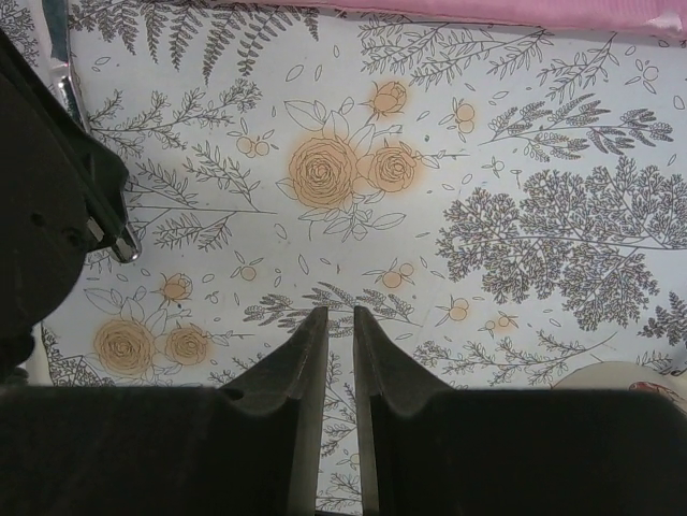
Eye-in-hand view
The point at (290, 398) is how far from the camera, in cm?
Approx. 7 cm.
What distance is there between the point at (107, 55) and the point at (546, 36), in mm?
Approx. 248 mm.
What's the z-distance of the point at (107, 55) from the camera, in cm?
Approx. 24 cm.
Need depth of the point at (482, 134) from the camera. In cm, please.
Approx. 24 cm.
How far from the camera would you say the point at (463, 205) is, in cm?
Approx. 25 cm.
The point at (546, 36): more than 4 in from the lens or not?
Yep.
